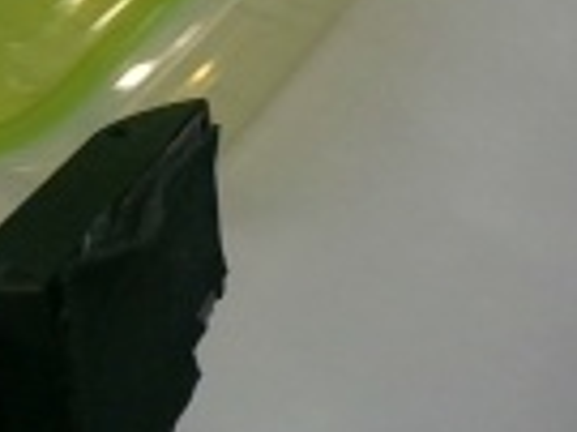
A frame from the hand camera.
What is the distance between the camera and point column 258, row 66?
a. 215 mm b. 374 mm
a. 215 mm
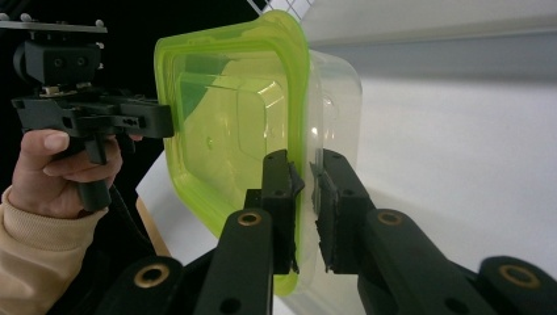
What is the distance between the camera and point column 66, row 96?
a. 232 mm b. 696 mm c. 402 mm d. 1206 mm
a. 232 mm
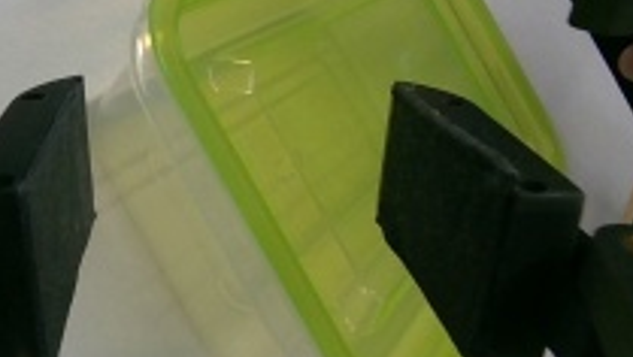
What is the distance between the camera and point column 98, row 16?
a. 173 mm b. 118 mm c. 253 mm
a. 173 mm
